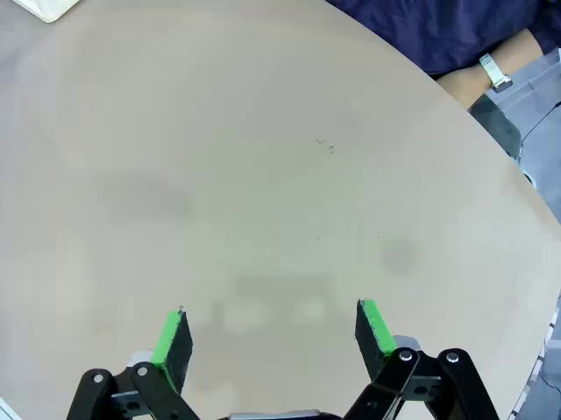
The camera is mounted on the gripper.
How much farther than the spot at (x=225, y=405) is the spot at (x=452, y=145) from the camera?
91 mm, approximately.
From where the camera stands, is the spot at (x=109, y=111) or the spot at (x=340, y=30) closer?
Going with the spot at (x=109, y=111).
what depth is the spot at (x=404, y=117) at
Close to 320 mm.
